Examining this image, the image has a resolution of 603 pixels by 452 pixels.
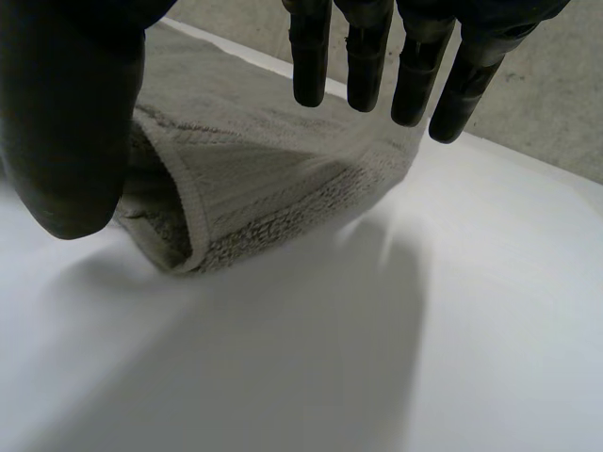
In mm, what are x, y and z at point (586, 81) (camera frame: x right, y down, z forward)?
(455, -224, 580)

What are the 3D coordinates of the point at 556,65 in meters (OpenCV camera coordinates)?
(0.411, -0.251, 0.585)

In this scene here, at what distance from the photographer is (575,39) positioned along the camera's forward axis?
0.56 metres

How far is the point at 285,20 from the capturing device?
0.71 m

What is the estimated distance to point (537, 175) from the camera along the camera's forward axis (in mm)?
552

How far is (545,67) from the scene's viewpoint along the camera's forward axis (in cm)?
59.1

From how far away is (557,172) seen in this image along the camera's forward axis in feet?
2.00

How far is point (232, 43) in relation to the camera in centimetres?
74.0

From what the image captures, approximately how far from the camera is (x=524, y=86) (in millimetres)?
611

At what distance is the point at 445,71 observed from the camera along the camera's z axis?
0.65 meters

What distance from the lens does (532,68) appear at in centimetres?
59.8

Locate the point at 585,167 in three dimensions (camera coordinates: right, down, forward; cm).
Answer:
(48.7, -9.5, 62.3)
